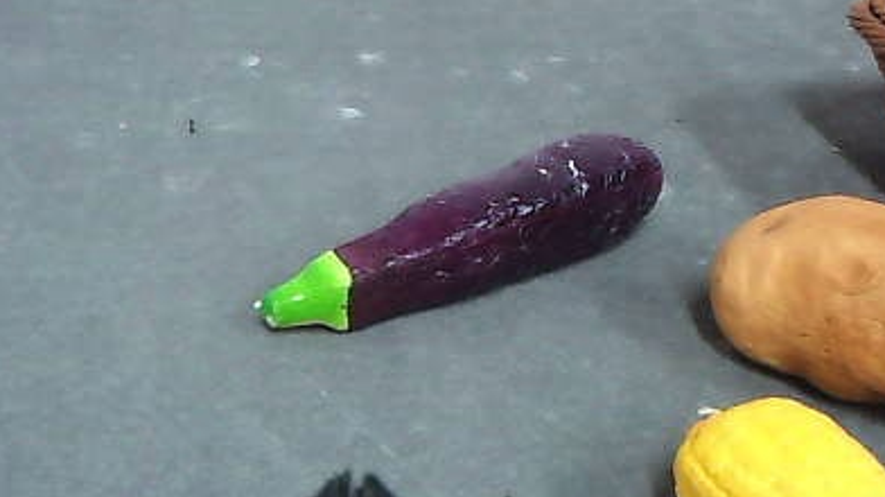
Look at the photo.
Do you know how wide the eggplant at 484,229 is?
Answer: ~3.9 cm
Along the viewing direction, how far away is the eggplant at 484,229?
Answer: ~35.7 cm
